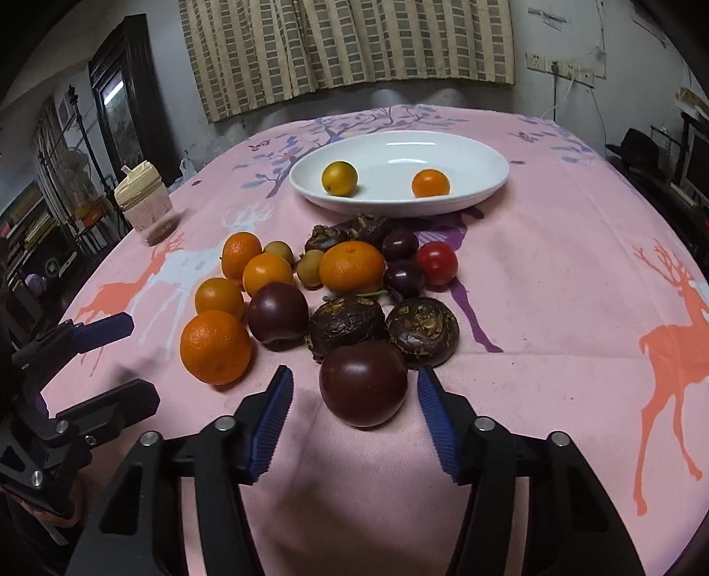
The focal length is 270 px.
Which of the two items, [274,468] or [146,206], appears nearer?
[274,468]

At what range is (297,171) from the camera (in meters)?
0.301

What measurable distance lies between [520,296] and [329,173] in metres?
0.214

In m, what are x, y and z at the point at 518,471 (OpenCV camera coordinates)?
(0.049, 0.051, 0.060)

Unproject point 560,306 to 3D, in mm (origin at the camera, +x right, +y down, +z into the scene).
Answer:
(139, 3, 148)

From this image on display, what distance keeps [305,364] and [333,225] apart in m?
0.149

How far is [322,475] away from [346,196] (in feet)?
0.853

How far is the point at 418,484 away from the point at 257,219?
0.304m

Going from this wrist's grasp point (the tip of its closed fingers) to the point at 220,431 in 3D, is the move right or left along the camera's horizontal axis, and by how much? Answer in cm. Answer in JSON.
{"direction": "left", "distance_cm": 4.2}

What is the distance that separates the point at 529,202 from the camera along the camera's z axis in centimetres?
23.4

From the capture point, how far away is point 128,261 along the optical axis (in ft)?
1.057

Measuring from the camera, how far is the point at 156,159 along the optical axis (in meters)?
1.121

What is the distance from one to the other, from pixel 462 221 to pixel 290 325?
179 mm

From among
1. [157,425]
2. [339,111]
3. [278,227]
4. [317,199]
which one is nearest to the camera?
[157,425]

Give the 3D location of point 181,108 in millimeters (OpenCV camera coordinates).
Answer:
(-1012, -1121, 1036)

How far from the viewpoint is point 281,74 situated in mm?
787

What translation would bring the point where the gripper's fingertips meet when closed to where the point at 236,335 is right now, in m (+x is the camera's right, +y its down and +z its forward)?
(-0.069, -0.018, 0.014)

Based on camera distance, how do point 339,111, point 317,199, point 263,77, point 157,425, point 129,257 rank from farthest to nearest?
point 339,111
point 263,77
point 129,257
point 317,199
point 157,425

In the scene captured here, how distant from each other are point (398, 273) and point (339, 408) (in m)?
0.087

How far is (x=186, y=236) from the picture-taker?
1.020 feet

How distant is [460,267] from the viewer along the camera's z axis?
0.190 m

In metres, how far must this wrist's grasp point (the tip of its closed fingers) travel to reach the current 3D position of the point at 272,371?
0.056

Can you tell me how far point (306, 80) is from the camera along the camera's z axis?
0.767 m

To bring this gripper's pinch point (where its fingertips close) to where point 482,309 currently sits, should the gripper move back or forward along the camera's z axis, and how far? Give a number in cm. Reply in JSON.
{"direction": "forward", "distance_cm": 3.3}

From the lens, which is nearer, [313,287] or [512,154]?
[313,287]

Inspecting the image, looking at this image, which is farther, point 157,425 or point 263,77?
point 263,77

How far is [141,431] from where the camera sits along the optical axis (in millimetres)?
134
